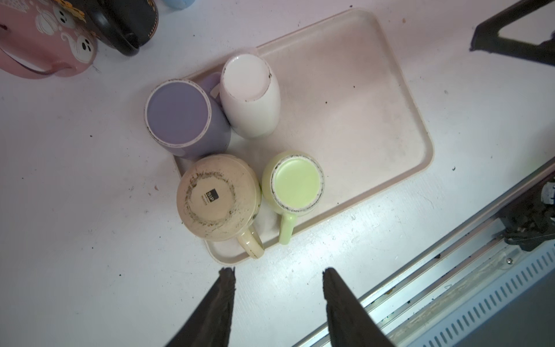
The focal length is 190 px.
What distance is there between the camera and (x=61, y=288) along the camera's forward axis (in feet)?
0.910

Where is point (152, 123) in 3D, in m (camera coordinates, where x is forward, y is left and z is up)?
(0.213, 0.139, 0.048)

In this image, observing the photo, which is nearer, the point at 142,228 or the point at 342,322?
the point at 342,322

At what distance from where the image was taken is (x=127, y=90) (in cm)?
30.2

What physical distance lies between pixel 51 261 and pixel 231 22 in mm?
431

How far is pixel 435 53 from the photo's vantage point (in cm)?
33.4

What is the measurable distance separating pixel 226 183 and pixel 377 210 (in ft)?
0.788

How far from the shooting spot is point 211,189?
20.8 centimetres

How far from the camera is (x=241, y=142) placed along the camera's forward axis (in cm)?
30.3

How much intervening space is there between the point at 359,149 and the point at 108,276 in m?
0.417

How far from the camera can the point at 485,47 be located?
15.3 cm

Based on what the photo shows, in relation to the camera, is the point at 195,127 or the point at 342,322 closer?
the point at 342,322

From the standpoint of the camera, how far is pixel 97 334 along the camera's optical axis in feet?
0.905

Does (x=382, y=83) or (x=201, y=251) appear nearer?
(x=201, y=251)

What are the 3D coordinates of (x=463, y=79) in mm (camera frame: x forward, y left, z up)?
(333, -317, 146)

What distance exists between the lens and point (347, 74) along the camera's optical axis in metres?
0.320

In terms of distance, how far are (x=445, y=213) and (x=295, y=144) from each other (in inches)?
10.50
